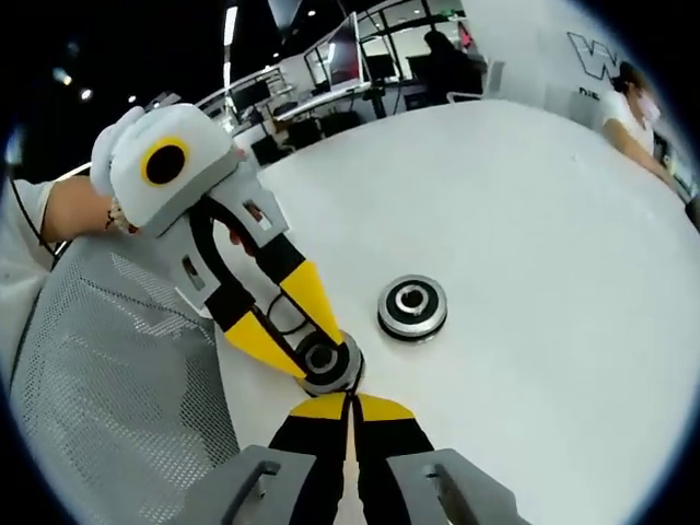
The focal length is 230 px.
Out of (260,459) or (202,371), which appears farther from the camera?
(202,371)

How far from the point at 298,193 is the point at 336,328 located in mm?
263

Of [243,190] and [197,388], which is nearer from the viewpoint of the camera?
[243,190]

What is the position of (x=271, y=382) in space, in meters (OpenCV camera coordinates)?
(-0.056, 0.071, 0.143)

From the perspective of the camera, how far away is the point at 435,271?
0.165 meters

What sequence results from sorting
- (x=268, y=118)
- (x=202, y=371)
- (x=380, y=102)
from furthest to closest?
(x=268, y=118) > (x=380, y=102) > (x=202, y=371)

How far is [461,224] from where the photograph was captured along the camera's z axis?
19.0 cm

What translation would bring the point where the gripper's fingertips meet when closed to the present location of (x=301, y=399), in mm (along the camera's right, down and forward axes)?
(-36, 14, 5)

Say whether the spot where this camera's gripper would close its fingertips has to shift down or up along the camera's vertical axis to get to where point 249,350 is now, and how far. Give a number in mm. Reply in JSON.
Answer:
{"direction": "up", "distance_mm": 24}

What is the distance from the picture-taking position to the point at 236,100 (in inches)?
95.14

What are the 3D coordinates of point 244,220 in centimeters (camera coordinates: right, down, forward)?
(-6.2, -3.4, 12.0)

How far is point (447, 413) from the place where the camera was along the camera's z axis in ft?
0.337

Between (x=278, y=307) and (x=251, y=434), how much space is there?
4.11 inches

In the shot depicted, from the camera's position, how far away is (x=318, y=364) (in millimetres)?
122

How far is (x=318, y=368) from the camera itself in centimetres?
12.0

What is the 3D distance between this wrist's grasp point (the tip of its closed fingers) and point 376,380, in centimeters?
1.1

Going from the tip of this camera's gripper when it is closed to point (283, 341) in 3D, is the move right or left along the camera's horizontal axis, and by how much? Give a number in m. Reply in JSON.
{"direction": "left", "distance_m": 0.044}

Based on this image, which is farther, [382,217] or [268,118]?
[268,118]

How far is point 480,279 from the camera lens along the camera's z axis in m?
0.150

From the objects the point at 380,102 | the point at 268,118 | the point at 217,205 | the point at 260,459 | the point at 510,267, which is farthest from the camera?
the point at 268,118

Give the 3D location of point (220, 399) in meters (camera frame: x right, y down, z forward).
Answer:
(-0.115, 0.105, 0.158)

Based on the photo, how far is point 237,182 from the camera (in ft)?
0.384

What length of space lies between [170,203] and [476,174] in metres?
0.305

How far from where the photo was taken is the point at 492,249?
0.162 meters

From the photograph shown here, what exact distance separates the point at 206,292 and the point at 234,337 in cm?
3.0

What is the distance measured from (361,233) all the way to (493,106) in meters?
0.786

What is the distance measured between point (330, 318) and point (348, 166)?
293 millimetres
